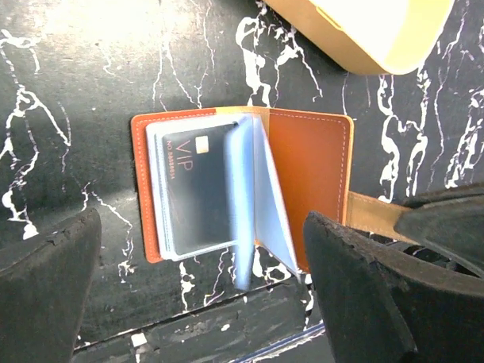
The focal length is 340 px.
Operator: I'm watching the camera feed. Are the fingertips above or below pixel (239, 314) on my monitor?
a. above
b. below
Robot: a.
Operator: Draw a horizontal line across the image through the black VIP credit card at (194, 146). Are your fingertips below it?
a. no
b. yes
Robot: b.
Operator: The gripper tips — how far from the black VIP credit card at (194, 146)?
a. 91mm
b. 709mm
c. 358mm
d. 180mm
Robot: a.
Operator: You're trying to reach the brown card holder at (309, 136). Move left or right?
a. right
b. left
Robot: a.
